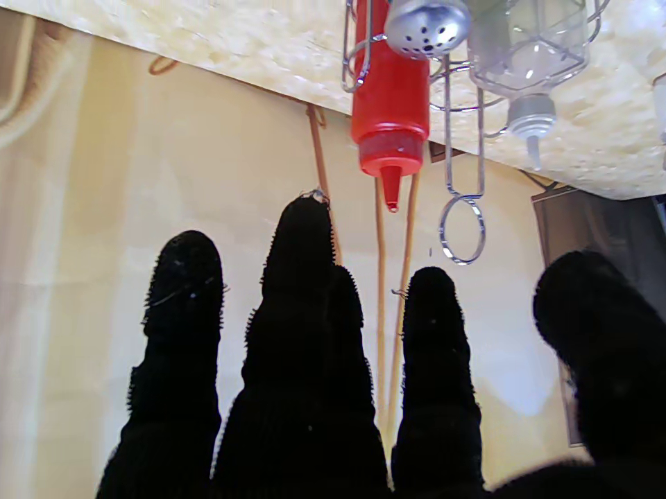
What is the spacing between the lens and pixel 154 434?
7.9cm

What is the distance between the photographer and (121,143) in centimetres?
32.6

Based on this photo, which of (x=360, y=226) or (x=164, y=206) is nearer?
(x=164, y=206)

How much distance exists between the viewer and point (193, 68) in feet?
1.23

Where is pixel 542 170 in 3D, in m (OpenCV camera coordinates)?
(0.368, -0.138, 0.640)

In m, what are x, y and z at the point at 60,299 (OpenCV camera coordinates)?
(-0.195, 0.036, 0.284)

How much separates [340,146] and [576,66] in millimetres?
299

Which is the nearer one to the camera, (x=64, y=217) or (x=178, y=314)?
(x=178, y=314)

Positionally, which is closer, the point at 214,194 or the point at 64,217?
the point at 64,217

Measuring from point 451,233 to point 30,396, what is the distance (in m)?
0.47

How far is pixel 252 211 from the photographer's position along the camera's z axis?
38.1cm

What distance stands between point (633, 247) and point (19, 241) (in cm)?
101.4

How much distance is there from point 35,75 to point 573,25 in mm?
372

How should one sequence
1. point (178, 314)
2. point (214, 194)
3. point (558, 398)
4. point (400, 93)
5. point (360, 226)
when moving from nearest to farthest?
1. point (178, 314)
2. point (400, 93)
3. point (214, 194)
4. point (360, 226)
5. point (558, 398)

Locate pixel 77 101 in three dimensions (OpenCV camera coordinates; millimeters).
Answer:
(-205, -120, 315)

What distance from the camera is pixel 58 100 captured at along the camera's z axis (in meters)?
0.31

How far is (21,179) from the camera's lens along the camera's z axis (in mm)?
283

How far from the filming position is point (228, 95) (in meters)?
0.39

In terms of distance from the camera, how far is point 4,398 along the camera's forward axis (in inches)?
10.00

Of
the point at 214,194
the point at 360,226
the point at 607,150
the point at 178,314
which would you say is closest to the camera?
the point at 178,314

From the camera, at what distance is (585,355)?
0.06 meters

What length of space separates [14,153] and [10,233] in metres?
0.06
